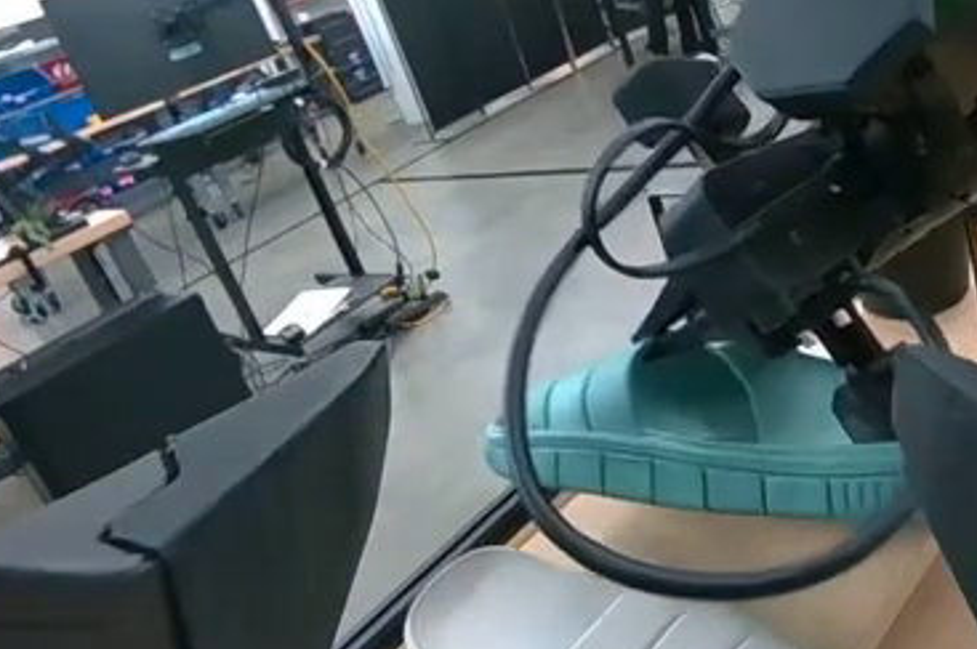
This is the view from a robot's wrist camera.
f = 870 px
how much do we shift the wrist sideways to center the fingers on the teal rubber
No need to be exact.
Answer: 0.04 meters to the right.
